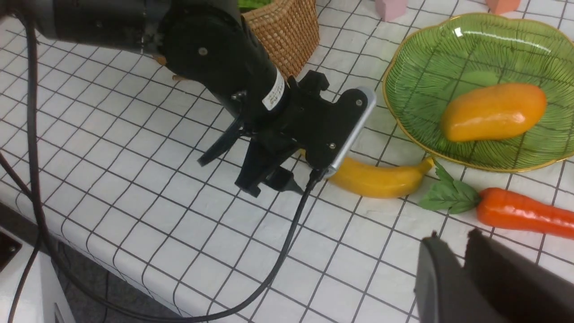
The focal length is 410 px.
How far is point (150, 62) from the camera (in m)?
0.68
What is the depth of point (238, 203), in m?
0.51
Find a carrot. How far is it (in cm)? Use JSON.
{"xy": [524, 217], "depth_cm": 41.5}
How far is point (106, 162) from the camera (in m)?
0.58
